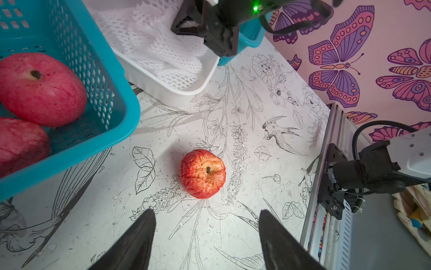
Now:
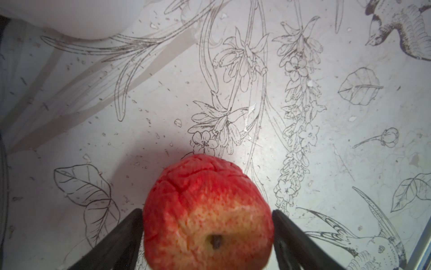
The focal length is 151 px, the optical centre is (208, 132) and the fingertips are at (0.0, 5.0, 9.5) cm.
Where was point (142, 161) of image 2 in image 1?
[171, 155]
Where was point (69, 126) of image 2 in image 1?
[147, 131]
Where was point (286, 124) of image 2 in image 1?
[233, 159]
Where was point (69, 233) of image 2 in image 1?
[128, 179]
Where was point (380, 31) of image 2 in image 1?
[268, 135]
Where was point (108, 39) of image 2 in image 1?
[172, 107]
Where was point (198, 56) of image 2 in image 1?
[202, 123]
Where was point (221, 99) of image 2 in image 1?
[208, 140]
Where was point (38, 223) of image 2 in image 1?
[116, 169]
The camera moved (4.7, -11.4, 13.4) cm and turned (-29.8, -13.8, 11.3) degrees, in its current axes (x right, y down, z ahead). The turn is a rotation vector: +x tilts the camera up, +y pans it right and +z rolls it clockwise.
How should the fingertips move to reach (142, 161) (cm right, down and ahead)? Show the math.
In image 1: (171, 155)
Lens distortion: small
Without the rotation = (171, 155) rotated by (29.8, 13.8, -11.3) degrees = (205, 78)
Shift in y = 78 - 161 = -83 px
Pixels from centre = 78 - 132 = -54 px
Depth = (focal length * move down - pixels from centre * move ahead) / shift = (151 * (-11.4) - (-54) * 13.4) / (-83) = (-1721.4 - (-723.6)) / (-83) = -997.8 / (-83) = 12.0 cm
Right of the camera = (x - centre x) * depth / focal length = (142 - 208) * 12.0 / 151 = -5.2 cm
Down from the camera = (y - centre y) * depth / focal length = (161 - 132) * 12.0 / 151 = 2.3 cm
From the fingertips = (right, down, depth) - fingertips = (-5.2, 2.3, 12.0) - (0.0, 5.0, 9.5) = (-5.2, -2.7, 2.5) cm
Would the fingertips close on that exact spot? no
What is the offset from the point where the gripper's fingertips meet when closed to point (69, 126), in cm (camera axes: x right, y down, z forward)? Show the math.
In image 1: (147, 131)
Lens distortion: small
Without the rotation = (147, 131) rotated by (29.8, 13.8, -11.3) degrees = (175, 58)
Shift in x = 175 - 69 = 106 px
Pixels from centre = 175 - 208 = -33 px
Depth = (focal length * move right - pixels from centre * move ahead) / shift = (151 * 4.7 - (-33) * 13.4) / 106 = (709.7 - (-442.2)) / 106 = 1151.9 / 106 = 10.9 cm
Right of the camera = (x - centre x) * depth / focal length = (69 - 208) * 10.9 / 151 = -10.0 cm
Down from the camera = (y - centre y) * depth / focal length = (126 - 132) * 10.9 / 151 = -0.4 cm
From the fingertips = (right, down, depth) - fingertips = (-10.0, -0.4, 10.9) - (0.0, 5.0, 9.5) = (-10.0, -5.4, 1.4) cm
Would the fingertips close on that exact spot? no
